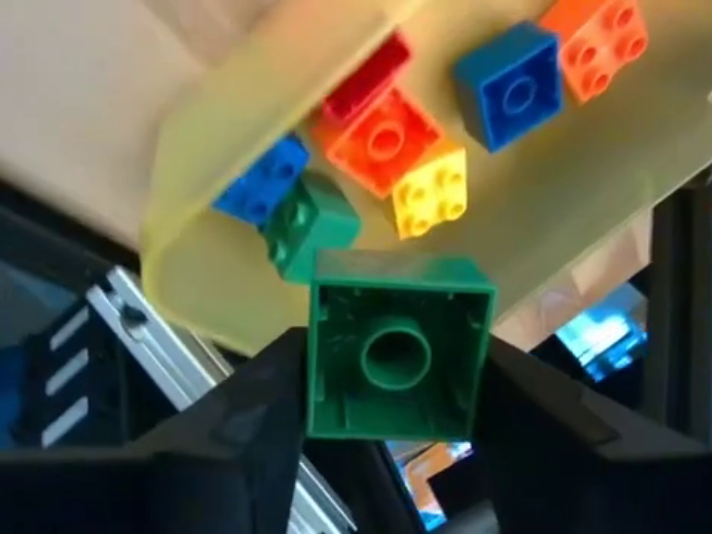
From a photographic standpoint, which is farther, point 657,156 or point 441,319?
point 657,156

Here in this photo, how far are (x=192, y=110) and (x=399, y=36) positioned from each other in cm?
6.6

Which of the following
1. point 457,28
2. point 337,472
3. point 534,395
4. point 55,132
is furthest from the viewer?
point 337,472

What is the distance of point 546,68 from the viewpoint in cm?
16.3

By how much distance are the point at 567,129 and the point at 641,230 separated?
0.491 ft

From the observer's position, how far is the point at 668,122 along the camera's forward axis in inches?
7.32

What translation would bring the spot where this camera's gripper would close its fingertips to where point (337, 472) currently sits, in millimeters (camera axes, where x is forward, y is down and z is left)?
(92, 67, 16)

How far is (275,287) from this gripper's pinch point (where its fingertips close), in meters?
0.077

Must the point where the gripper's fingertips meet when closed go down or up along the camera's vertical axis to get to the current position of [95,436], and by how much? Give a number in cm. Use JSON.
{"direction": "down", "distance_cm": 8.6}

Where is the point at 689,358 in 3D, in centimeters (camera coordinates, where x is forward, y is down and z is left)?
(16.8, 3.1, -11.5)

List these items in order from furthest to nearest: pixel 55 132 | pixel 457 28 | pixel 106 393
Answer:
pixel 106 393 > pixel 457 28 > pixel 55 132

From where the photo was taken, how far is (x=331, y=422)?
0.093 metres

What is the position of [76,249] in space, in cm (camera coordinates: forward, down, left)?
(16.7, -0.6, 9.9)

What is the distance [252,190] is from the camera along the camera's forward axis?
15.8 cm

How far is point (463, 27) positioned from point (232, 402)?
0.158m

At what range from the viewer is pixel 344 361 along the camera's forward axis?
0.321ft

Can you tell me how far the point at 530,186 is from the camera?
0.713 feet

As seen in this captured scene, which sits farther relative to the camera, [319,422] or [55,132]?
[55,132]

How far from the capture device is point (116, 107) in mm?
145

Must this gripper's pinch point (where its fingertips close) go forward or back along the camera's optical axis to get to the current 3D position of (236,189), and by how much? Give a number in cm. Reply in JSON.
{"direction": "forward", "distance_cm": 4.4}

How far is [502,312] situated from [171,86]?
151mm

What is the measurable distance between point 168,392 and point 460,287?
14.1cm

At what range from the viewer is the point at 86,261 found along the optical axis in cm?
17.1

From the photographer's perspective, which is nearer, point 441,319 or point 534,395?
point 534,395

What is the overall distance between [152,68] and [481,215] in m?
0.150

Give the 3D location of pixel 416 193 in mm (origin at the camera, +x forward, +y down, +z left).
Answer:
(188, -28, -23)

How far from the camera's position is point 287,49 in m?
0.122
